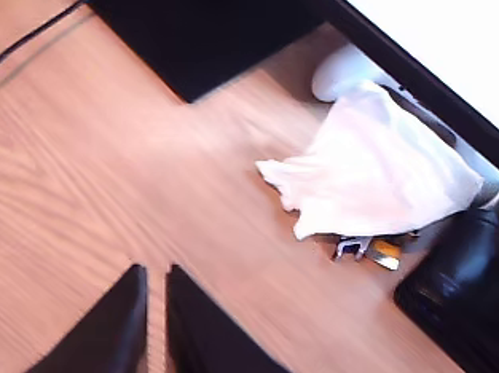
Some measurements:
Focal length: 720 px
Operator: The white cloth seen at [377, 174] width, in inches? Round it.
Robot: approx. 4 inches
